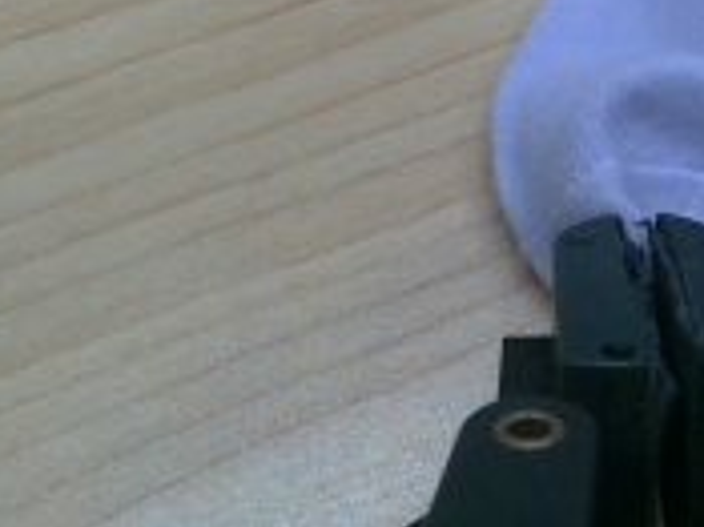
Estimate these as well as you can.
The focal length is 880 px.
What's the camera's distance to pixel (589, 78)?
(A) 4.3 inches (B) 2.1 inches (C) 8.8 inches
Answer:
A
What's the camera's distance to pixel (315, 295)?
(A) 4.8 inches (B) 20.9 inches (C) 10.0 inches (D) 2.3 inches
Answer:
A
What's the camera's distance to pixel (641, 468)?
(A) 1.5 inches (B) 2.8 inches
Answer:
B
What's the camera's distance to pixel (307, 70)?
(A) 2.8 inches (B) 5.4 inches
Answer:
B
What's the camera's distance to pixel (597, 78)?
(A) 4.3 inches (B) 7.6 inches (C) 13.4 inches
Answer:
A
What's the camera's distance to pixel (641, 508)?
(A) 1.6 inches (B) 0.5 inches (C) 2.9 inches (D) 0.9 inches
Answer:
C
